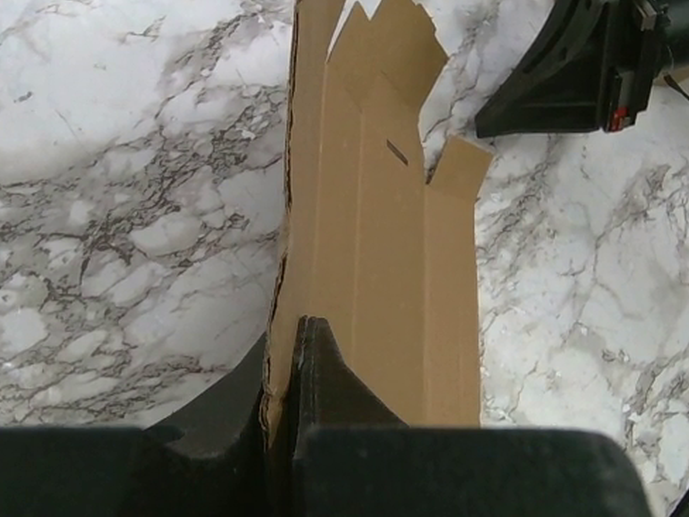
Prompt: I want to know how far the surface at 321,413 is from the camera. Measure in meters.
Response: Depth: 0.083 m.

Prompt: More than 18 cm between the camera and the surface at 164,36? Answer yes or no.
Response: Yes

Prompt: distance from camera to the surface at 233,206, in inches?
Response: The depth is 13.2 in.

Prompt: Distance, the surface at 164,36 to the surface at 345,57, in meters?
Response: I get 0.119 m.

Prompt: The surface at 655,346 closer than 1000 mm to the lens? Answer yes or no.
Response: Yes

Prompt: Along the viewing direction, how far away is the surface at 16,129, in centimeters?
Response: The depth is 29.4 cm.

